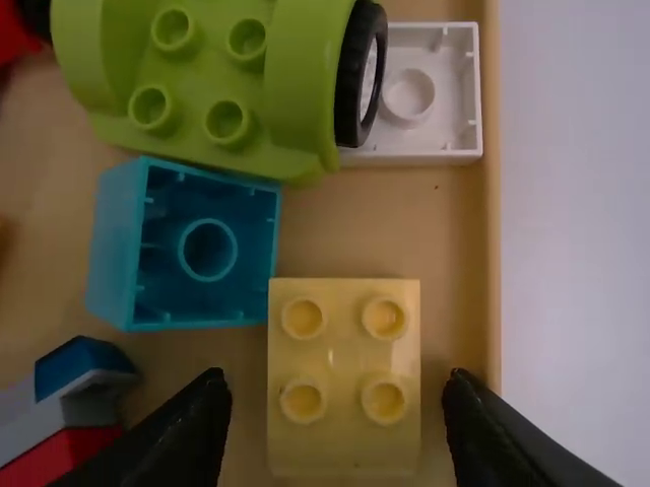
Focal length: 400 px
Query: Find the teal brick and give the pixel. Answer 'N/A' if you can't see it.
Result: (x=207, y=250)
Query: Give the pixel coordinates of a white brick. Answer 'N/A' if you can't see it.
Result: (x=447, y=91)
